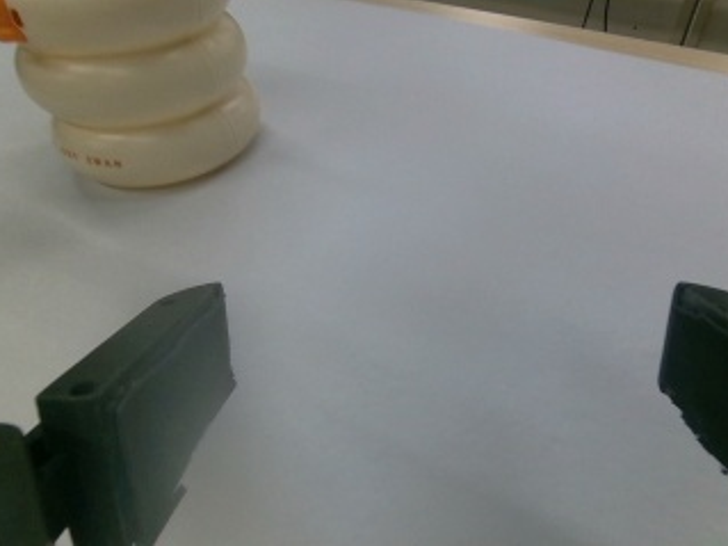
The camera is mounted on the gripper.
[request] For pixel (343, 245) and pixel (496, 343), how much farther from the camera is the first (centimetres)? Round it. Leave out the unit.
[reply] 4
[request] For pixel (546, 65) and pixel (254, 284), how much farther from the camera is the first (centimetres)? Round it. Leave out the unit.
[reply] 13
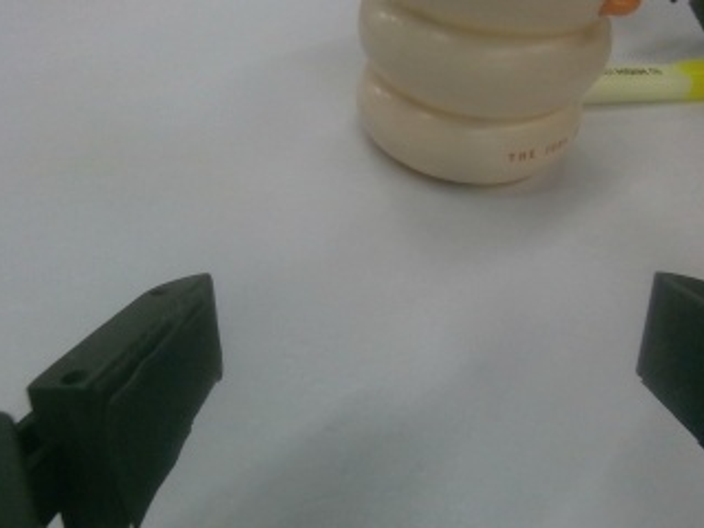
[request] For pixel (249, 194) and pixel (267, 359), how much farther from the camera is the first (centimetres)? Round it. Leave out the unit.
[reply] 5
